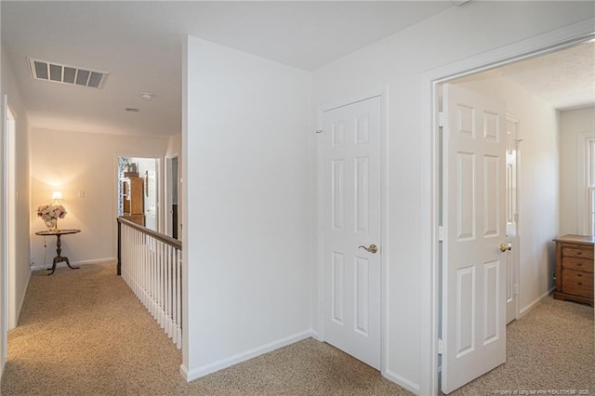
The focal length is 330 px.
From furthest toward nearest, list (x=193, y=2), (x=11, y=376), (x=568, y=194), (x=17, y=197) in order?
(x=568, y=194), (x=17, y=197), (x=11, y=376), (x=193, y=2)

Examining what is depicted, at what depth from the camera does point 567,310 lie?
3.70m

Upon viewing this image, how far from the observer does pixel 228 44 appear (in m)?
2.49

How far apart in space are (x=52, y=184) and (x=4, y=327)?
13.4 feet

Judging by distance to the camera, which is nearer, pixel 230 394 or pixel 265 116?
pixel 230 394

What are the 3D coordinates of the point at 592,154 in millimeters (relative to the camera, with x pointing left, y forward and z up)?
(-3809, 4301, 558)

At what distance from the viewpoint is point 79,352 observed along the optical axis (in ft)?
9.03

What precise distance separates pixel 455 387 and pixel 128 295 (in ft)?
12.5

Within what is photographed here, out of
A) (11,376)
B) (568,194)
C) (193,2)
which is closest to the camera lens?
(193,2)

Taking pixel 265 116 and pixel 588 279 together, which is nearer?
pixel 265 116

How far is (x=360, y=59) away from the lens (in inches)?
102

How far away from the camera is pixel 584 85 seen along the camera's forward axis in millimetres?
3439

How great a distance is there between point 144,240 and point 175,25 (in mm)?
2682

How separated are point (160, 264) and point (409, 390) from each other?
2482mm

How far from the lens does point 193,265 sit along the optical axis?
2.41 meters

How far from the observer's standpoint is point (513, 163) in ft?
11.1

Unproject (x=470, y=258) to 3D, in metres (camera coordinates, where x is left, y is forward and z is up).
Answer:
(-1.20, 2.31, -0.42)

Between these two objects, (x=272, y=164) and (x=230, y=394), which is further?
(x=272, y=164)

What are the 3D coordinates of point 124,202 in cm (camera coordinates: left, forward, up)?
(452, 870, -11)

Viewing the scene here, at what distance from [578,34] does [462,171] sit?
3.08ft

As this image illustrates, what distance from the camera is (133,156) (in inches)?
259

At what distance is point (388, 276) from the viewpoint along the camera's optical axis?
95.3 inches

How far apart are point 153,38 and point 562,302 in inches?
198
